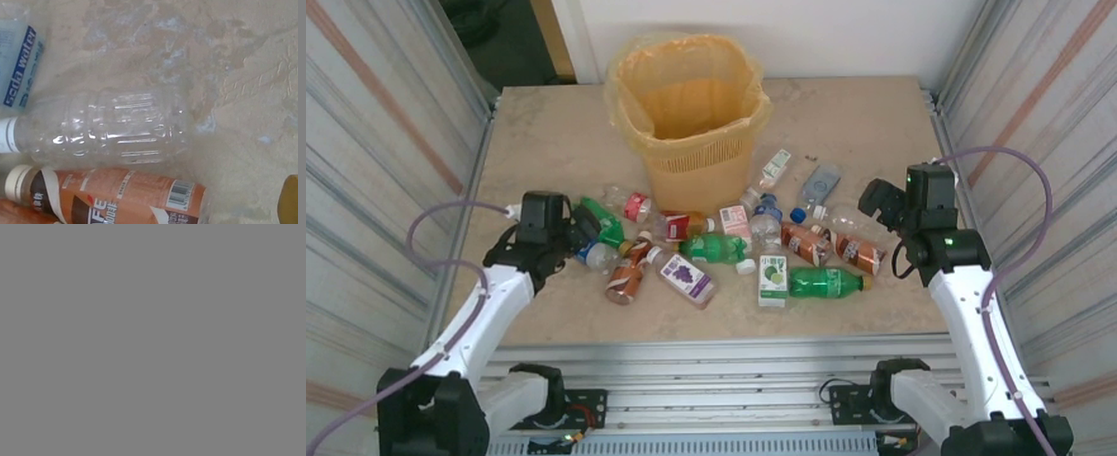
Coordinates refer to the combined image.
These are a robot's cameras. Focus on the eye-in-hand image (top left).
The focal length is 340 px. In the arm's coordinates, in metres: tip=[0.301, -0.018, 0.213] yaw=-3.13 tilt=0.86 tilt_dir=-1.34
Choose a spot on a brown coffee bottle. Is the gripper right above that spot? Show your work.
Brown coffee bottle: at (119, 212)
Spot straight below the gripper: (164, 195)
Gap right in the image ≈ -0.030 m
Gap up in the image ≈ -0.011 m
Image right, in the arm's axes = (cos(yaw), sin(yaw)) = (cos(-3.13), sin(-3.13)) = (-1.000, -0.012)
Image up, in the arm's axes = (-sin(yaw), cos(yaw)) = (0.012, -1.000)
Move = gap right × image right + gap up × image up = -0.030 × (-1.000, -0.012) + (-0.011) × (0.012, -1.000) = (0.030, 0.011) m
New position = tip + move = (0.301, -0.018) + (0.030, 0.011) = (0.331, -0.007) m
Distance to move = √(0.030² + 0.011²) = 0.032 m
Lined up (within 0.02 m)? 0.032 ≥ 0.02, so no
